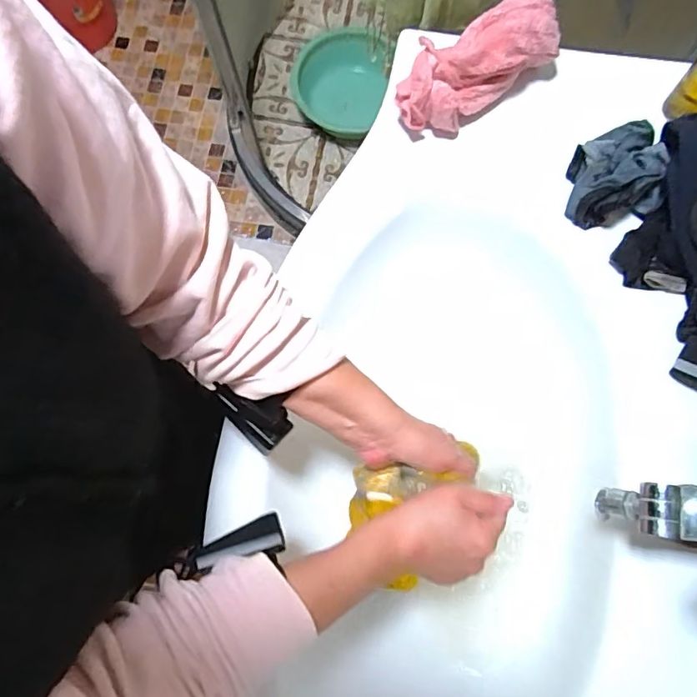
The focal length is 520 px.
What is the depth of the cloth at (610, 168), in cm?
54.0
